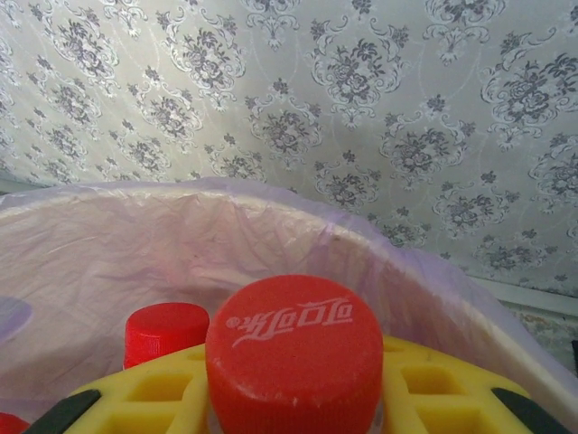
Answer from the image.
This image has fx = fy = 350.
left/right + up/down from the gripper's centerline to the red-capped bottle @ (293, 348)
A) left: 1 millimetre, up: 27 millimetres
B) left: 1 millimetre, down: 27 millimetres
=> A
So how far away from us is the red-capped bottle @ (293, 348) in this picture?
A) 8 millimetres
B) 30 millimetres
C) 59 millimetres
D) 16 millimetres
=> C
